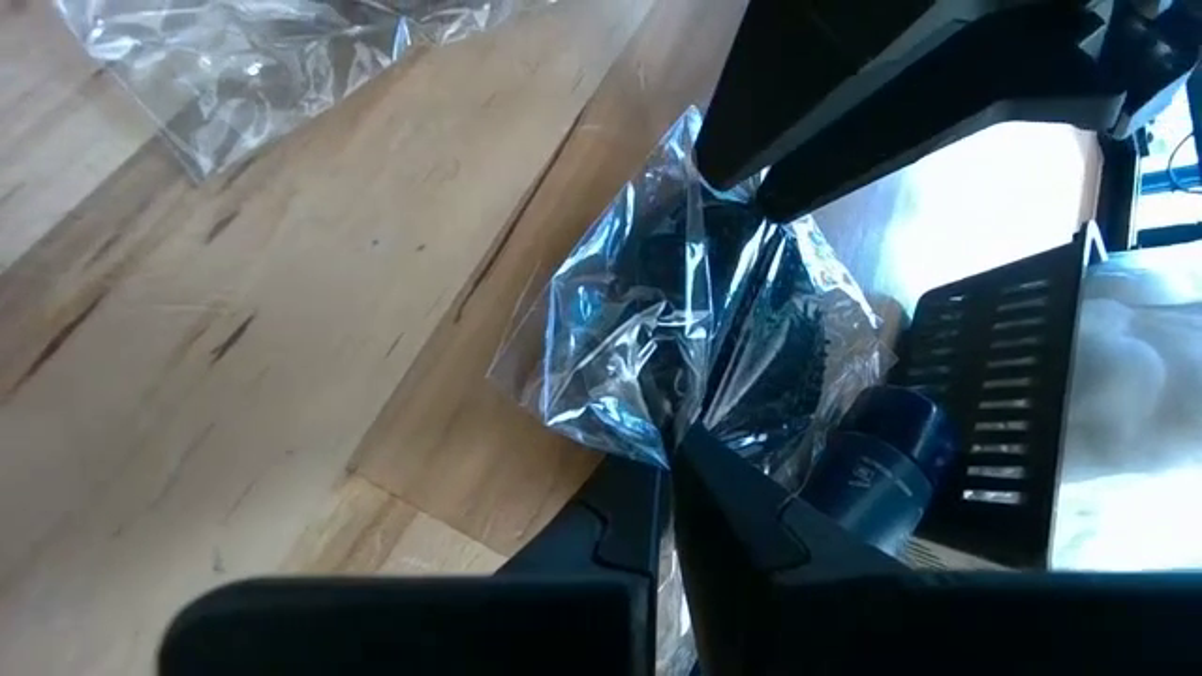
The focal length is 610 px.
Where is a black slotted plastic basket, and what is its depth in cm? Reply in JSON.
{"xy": [986, 346], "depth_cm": 17.6}
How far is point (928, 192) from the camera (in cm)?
23.0
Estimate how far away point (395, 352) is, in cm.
9.3
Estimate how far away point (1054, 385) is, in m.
0.154
